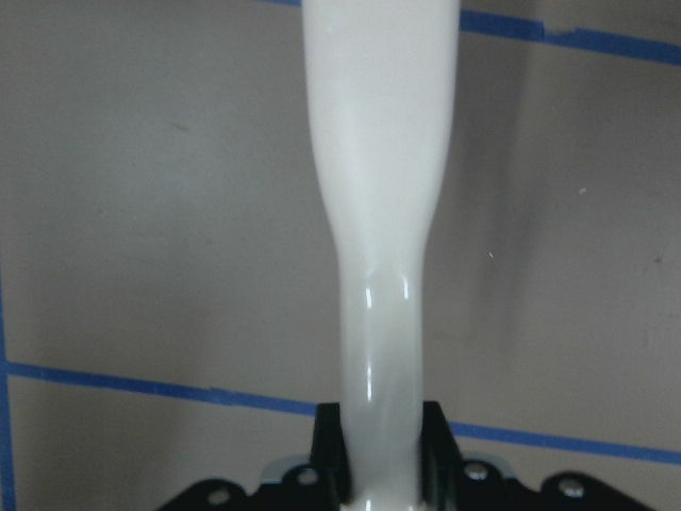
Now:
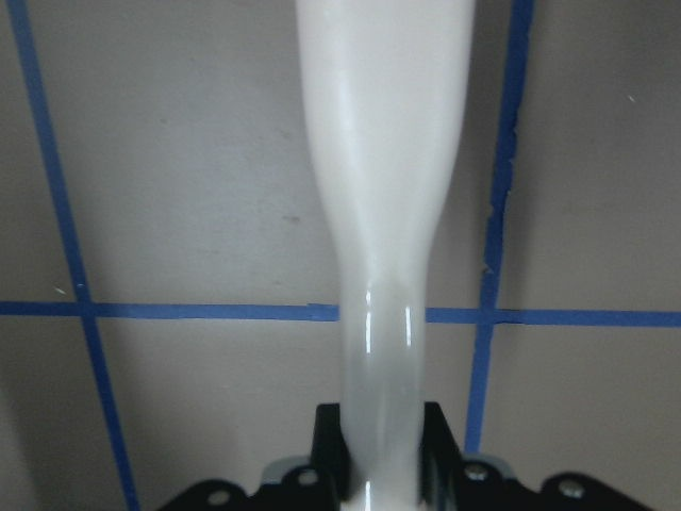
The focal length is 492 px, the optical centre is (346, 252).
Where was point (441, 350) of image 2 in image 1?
hidden
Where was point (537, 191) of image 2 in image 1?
hidden
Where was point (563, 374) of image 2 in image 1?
hidden
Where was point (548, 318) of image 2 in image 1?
hidden
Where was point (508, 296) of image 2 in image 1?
hidden
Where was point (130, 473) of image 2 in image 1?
out of view
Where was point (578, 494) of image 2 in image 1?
on the gripper
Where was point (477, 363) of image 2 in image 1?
hidden
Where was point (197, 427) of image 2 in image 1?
[86, 487]
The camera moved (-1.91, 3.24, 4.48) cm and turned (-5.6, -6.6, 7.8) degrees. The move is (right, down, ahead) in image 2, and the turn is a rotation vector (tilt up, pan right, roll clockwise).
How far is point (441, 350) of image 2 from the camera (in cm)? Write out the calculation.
Match in image 1: hidden, so can't triangulate
Depth by eye ≈ 28.9 cm
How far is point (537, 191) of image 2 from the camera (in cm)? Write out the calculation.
Match in image 1: hidden, so can't triangulate
Depth by eye ≈ 24.9 cm
